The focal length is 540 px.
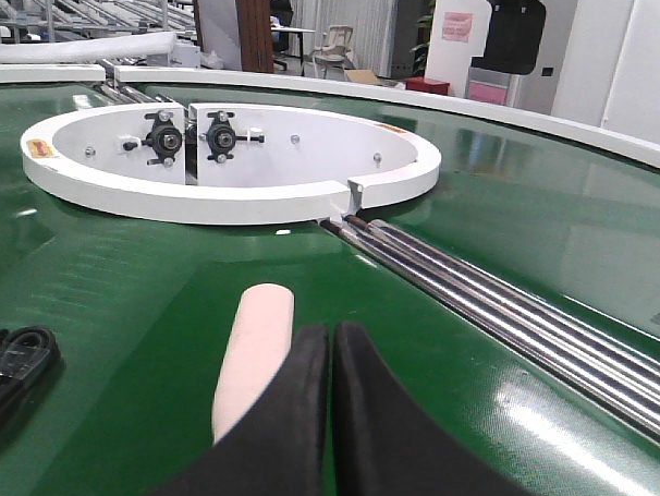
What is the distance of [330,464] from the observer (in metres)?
0.32

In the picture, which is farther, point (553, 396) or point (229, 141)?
point (229, 141)

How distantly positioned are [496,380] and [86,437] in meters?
0.28

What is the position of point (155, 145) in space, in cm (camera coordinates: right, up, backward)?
(-33.2, 19.5, -101.8)

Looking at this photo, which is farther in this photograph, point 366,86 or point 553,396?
point 366,86

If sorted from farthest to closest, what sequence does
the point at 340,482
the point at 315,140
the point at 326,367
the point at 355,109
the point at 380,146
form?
the point at 355,109 → the point at 315,140 → the point at 380,146 → the point at 340,482 → the point at 326,367

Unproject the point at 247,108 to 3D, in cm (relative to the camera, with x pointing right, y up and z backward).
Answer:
(-17.2, 29.2, -111.7)

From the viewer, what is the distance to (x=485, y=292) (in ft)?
1.76

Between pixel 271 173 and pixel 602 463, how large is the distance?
2.987 ft

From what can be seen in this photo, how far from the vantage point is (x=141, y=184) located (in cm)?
61.6

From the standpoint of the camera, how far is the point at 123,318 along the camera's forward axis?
0.44 m

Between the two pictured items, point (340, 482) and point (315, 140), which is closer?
point (340, 482)

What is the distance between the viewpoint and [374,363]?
0.10 m

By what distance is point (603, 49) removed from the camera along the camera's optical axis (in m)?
3.24

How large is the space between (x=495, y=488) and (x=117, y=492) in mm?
285

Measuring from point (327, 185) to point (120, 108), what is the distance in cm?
52.0

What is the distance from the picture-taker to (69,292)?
1.535ft

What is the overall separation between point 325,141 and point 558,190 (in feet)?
1.53

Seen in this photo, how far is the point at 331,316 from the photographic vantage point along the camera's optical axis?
0.47 metres

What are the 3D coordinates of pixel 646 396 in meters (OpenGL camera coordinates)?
(0.234, -0.109, -0.405)

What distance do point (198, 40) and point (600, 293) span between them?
7.052ft

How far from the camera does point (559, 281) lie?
0.58 m

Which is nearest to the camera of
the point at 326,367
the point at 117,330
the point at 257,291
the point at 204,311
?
the point at 326,367
